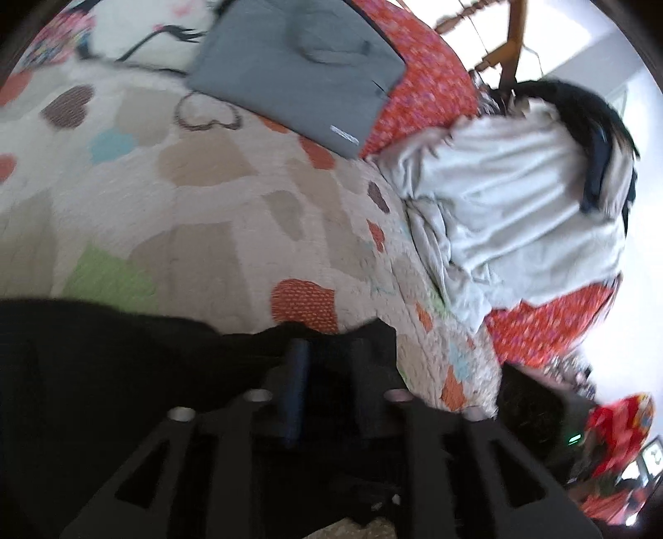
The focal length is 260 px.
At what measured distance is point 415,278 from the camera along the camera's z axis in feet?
1.58

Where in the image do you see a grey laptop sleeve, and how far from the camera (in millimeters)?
(298,71), 319 millimeters

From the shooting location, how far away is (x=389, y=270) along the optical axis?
1.363 ft

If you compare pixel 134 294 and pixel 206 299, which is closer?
pixel 134 294

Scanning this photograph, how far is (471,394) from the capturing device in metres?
0.41

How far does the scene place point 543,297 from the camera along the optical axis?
0.50 meters

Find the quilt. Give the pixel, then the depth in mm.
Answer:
[207,216], 204 mm

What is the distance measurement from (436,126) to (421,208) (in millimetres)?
282

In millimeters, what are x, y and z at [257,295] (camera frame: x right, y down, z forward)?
(-61, 13, 205)

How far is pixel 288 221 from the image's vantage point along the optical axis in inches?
10.92

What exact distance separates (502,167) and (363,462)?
0.71m

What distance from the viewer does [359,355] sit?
11.3 cm

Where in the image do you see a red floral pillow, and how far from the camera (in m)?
(423,75), 0.433 m

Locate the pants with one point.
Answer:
[124,365]

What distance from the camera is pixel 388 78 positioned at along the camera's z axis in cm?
40.9

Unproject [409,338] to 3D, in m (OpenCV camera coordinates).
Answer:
(0.119, 0.089, 0.362)

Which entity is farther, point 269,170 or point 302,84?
point 302,84

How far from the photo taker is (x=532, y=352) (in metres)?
0.52

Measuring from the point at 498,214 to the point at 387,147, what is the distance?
1.173ft

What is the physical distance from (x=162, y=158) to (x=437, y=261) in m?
0.53

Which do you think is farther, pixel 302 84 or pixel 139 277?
pixel 302 84
